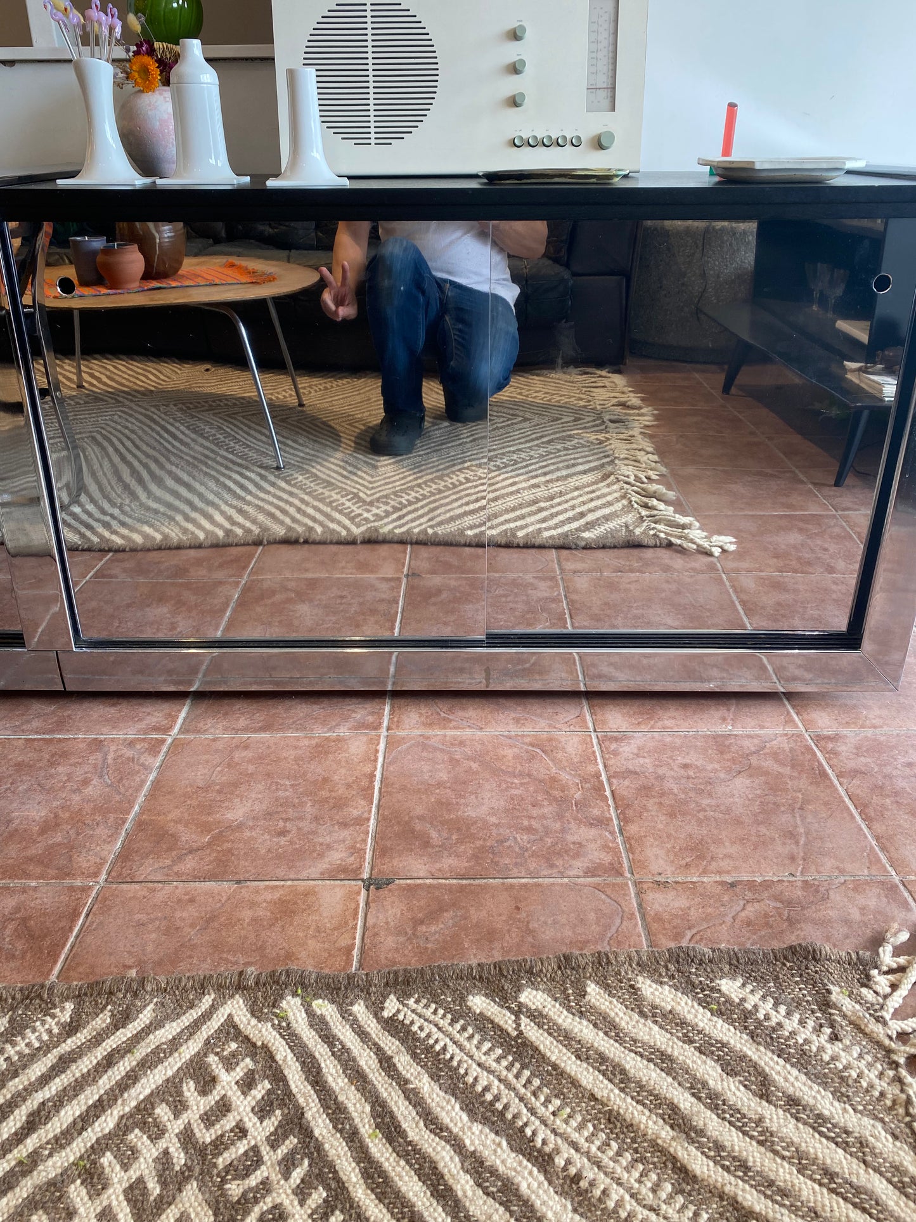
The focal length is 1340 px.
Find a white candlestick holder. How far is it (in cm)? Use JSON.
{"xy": [305, 137], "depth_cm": 174.5}
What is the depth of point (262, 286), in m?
1.743
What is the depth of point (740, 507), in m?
1.872
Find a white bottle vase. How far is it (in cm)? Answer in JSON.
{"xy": [198, 123], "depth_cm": 175.0}
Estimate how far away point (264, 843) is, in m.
1.664
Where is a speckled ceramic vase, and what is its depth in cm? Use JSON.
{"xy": [149, 131], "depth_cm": 185.0}
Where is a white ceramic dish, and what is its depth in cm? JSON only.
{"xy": [781, 167], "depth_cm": 169.6}
